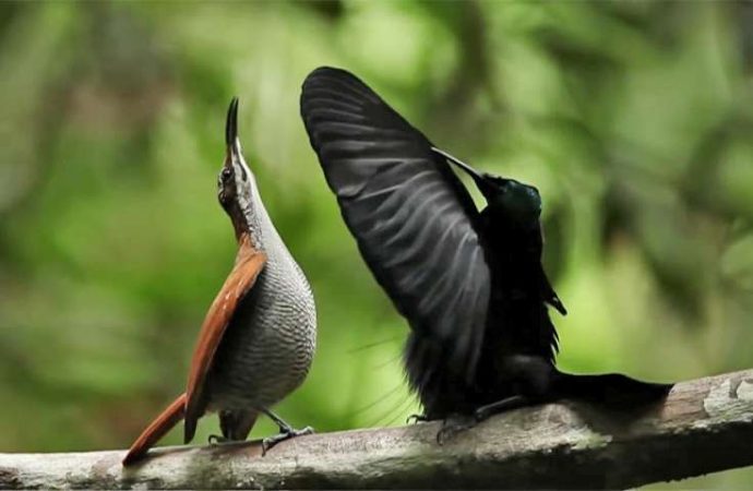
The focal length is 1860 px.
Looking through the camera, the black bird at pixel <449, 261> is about 114.8 centimeters away.
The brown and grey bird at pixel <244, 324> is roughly 7.3 centimeters across.
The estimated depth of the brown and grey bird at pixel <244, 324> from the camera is 124.3 centimeters.
